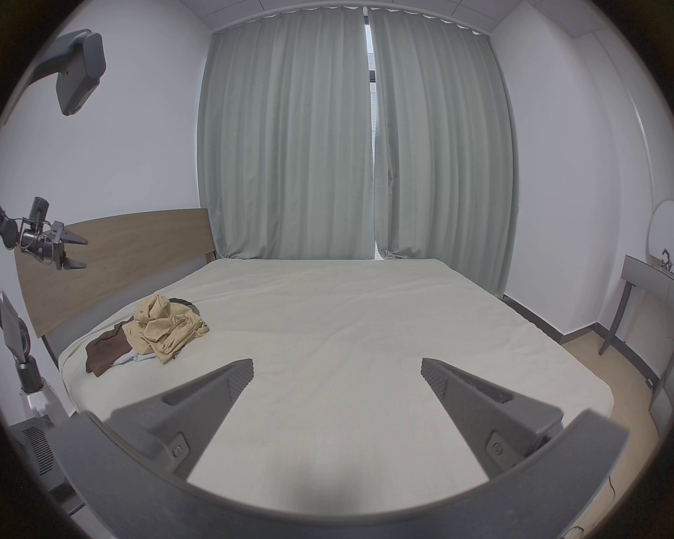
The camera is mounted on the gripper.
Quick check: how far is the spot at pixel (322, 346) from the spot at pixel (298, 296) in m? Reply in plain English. Measured in 3D, the distance from the spot at pixel (322, 346) to the spot at pixel (298, 296) is 0.360 meters.
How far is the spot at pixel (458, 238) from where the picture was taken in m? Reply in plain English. From the lens, the spot at pixel (458, 238) is about 1.353 meters away.
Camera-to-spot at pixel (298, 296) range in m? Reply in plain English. From where the picture was taken, the spot at pixel (298, 296) is about 0.822 meters away.
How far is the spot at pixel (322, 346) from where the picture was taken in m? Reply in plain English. Looking through the camera, the spot at pixel (322, 346) is about 0.502 meters away.
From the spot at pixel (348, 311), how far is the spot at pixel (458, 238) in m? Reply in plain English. The segment joining the spot at pixel (348, 311) and the spot at pixel (458, 238) has a length of 1.271 meters.
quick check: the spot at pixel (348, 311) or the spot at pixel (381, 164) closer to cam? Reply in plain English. Between the spot at pixel (348, 311) and the spot at pixel (381, 164), the one more in the foreground is the spot at pixel (348, 311).
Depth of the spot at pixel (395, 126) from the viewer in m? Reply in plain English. The camera sees the spot at pixel (395, 126) at a depth of 1.105 meters.
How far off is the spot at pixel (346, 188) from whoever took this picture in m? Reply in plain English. From the lens, the spot at pixel (346, 188) is about 1.312 meters away.
